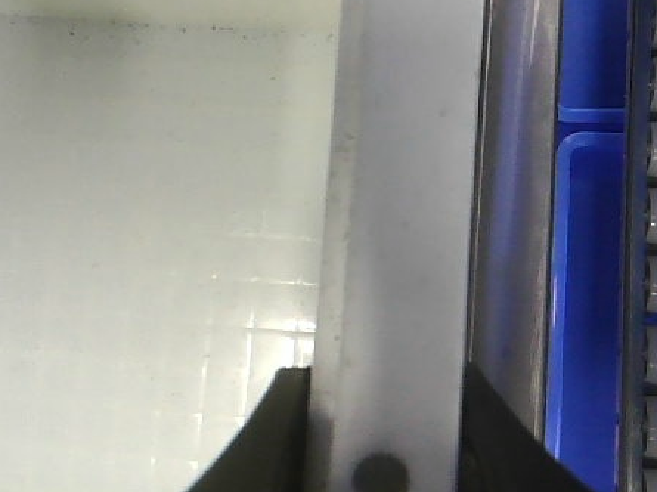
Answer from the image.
The photo places the surface at (37, 415) at a depth of 315 millimeters.
The photo places the surface at (64, 154) at a depth of 322 millimeters.
The photo places the surface at (369, 414) at a depth of 93 millimeters.
The photo places the surface at (490, 390) at a depth of 114 millimeters.
The photo places the surface at (538, 118) at a depth of 362 millimeters.
The photo places the surface at (514, 467) at a depth of 90 millimeters.
The surface at (143, 19) lies at roughly 315 millimeters from the camera.
